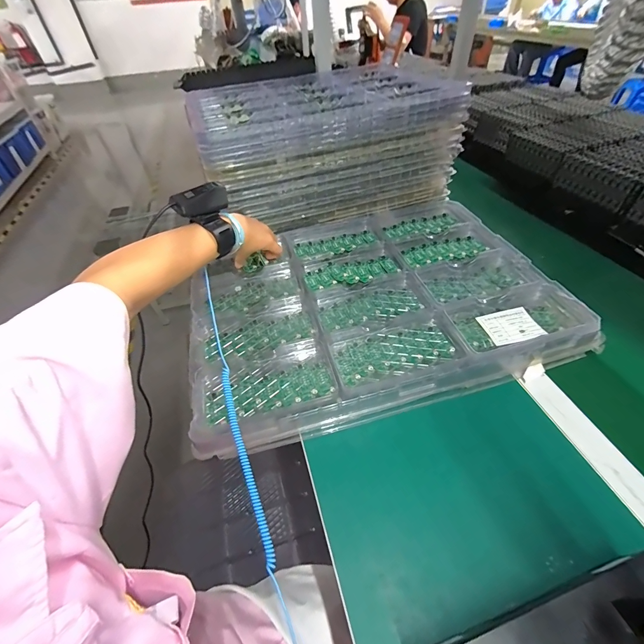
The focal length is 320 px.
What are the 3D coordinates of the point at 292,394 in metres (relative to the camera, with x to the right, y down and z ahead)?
(-0.038, 0.093, 0.406)

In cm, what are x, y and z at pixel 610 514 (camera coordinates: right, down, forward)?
(27.8, 18.6, 30.1)

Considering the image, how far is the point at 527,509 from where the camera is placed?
0.331m

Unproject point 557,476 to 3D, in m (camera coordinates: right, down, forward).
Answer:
(0.258, 0.169, 0.342)

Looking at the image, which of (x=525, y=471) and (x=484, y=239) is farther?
(x=484, y=239)

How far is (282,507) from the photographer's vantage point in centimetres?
92.5

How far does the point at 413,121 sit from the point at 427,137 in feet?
0.188

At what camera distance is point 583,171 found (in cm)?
67.5

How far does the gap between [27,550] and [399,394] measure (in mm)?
339

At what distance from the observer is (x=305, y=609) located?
1.405 ft

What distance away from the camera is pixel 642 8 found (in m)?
0.592

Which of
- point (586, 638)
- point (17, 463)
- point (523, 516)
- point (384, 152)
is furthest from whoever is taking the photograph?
point (384, 152)

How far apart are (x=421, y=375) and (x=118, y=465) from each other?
1.103 feet

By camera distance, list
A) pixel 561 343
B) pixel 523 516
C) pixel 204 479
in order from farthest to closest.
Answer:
pixel 204 479 > pixel 561 343 > pixel 523 516

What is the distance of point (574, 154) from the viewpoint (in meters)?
0.686

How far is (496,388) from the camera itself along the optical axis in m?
0.418

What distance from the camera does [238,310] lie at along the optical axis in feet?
1.682

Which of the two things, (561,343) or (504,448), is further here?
(561,343)

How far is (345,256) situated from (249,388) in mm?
304

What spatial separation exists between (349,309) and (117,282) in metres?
0.308

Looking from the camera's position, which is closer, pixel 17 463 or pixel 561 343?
pixel 17 463

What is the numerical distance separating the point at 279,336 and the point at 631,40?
2.941ft

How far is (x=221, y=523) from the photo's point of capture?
0.891m
